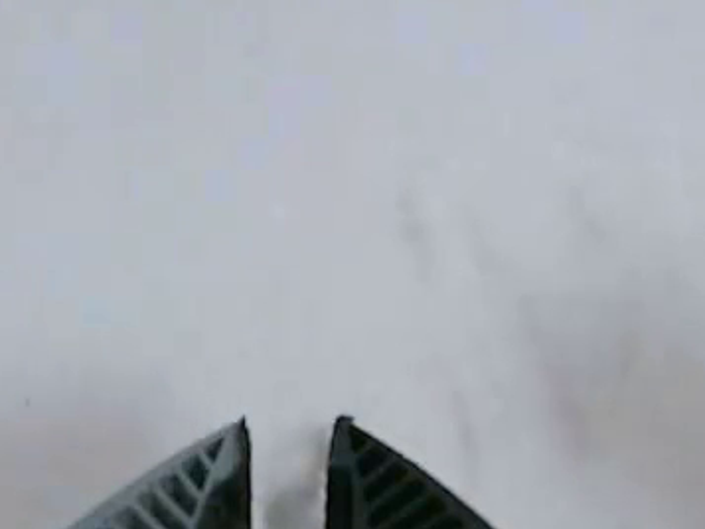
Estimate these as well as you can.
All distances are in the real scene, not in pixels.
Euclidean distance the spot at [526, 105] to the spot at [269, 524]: 4 inches
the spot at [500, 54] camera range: 8 inches
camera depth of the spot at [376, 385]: 7 inches
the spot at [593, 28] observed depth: 8 inches
